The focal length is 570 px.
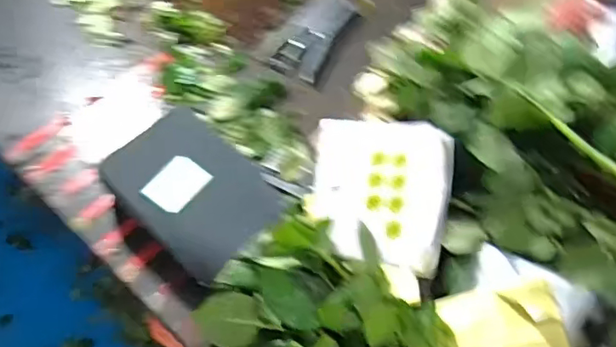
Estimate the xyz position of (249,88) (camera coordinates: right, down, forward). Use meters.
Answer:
(-0.087, -0.126, 0.849)

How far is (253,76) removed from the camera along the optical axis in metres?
0.864

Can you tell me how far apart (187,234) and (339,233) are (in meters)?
0.187

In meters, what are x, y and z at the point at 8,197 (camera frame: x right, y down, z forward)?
(-0.893, 0.072, 1.693)

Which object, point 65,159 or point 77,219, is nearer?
point 77,219

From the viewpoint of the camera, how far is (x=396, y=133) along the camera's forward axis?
2.354ft

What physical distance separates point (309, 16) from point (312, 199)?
0.344 m

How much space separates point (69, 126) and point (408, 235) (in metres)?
0.526

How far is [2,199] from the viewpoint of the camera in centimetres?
168.9

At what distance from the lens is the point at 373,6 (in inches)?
37.09

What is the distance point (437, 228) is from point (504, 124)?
14.5cm

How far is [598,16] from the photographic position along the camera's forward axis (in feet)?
2.474

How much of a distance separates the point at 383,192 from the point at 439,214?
74 millimetres

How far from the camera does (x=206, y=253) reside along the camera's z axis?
66.3cm

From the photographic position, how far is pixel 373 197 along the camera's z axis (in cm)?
71.3

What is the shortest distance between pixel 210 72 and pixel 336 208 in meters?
0.312

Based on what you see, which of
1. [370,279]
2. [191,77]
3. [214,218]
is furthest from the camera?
[191,77]

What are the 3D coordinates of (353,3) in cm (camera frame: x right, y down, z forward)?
(7.5, -28.1, 94.6)

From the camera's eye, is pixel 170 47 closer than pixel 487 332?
No

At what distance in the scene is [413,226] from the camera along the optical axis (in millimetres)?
697

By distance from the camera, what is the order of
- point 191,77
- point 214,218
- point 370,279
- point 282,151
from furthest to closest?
point 191,77 > point 282,151 > point 214,218 > point 370,279

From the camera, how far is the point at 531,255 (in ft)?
2.124

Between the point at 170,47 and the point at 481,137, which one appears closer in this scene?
the point at 481,137
